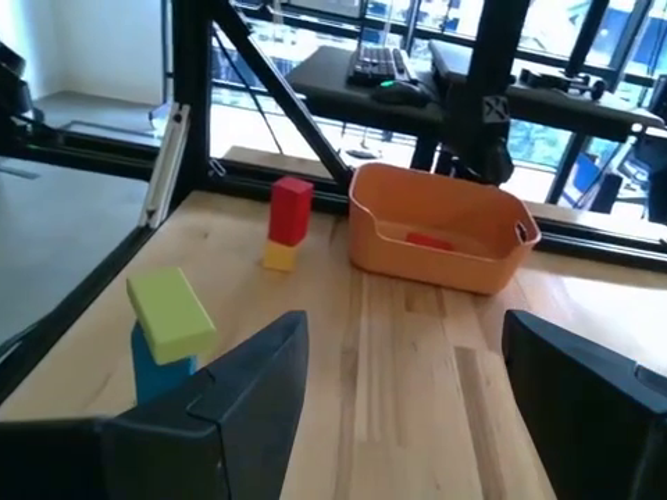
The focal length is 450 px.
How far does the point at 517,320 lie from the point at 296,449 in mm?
246

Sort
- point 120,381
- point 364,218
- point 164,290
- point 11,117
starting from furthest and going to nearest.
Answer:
point 11,117
point 364,218
point 120,381
point 164,290

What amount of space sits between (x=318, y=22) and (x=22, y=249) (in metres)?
2.135

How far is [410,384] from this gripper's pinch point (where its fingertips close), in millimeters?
275

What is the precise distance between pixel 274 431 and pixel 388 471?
0.247m

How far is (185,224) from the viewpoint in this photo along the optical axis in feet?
1.724

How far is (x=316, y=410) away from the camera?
1.082ft

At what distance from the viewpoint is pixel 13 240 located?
1.909 m

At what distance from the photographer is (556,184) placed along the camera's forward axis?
8.364 ft

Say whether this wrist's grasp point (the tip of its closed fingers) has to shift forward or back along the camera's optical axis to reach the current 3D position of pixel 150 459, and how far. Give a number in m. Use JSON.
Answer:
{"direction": "back", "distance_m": 0.062}

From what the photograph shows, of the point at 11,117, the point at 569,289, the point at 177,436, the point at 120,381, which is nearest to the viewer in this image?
the point at 177,436

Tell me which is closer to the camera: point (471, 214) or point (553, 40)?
point (471, 214)

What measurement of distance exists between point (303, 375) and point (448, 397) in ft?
0.944

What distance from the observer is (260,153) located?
2.390ft

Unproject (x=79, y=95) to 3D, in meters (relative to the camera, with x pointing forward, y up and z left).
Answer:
(3.476, 1.144, 1.863)

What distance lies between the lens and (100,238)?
2.019 meters

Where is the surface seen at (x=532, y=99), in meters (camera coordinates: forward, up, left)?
(0.873, 0.301, -0.399)

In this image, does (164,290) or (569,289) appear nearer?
(164,290)

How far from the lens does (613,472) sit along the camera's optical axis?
63mm

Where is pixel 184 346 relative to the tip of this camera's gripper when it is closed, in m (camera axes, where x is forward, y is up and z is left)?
(0.124, -0.029, 0.093)

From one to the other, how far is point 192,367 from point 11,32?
344.5cm

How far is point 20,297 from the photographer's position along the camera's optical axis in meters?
1.636

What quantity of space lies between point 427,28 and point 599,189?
1438 mm

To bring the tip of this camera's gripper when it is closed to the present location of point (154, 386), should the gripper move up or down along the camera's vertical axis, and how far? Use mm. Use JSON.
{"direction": "down", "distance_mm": 58}

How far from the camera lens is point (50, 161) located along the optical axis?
0.608 metres

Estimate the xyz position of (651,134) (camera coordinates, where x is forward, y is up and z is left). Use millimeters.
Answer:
(1965, 537, -1466)

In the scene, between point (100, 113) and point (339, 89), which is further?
point (100, 113)
